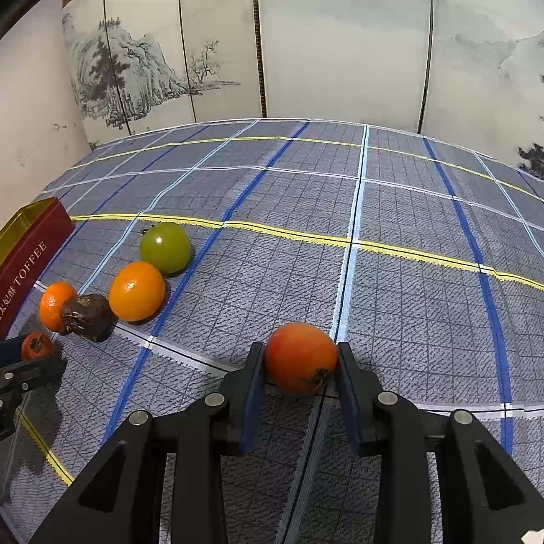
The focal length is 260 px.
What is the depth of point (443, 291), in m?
0.151
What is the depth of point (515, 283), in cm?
15.1
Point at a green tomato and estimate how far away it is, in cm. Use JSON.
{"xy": [167, 248], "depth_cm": 14.8}
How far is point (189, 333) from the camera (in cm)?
13.6
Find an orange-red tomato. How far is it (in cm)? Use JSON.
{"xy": [299, 355], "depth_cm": 10.0}
